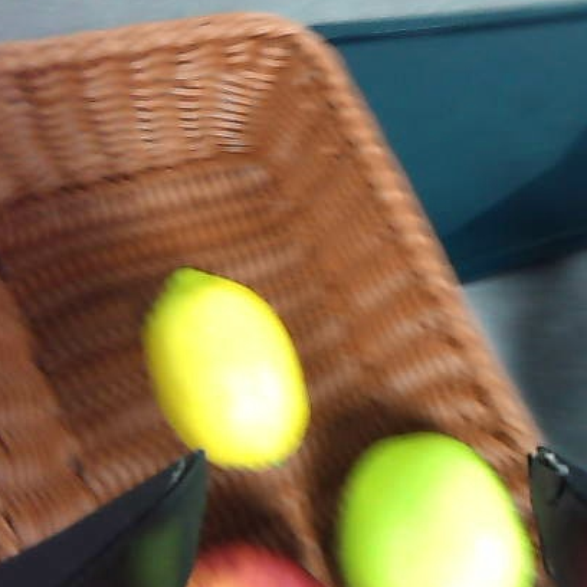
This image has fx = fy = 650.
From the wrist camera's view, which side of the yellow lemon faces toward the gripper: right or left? Right.
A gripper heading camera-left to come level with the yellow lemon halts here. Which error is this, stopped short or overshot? Stopped short.
